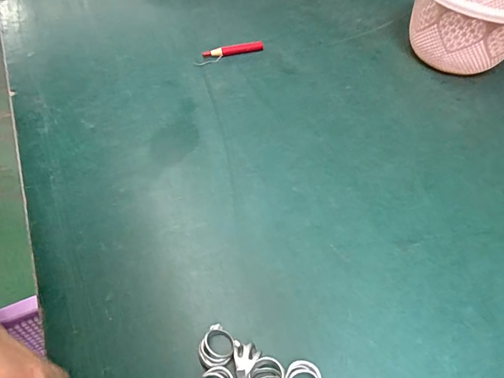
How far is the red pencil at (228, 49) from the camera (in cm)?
41.4
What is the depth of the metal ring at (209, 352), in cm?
22.4
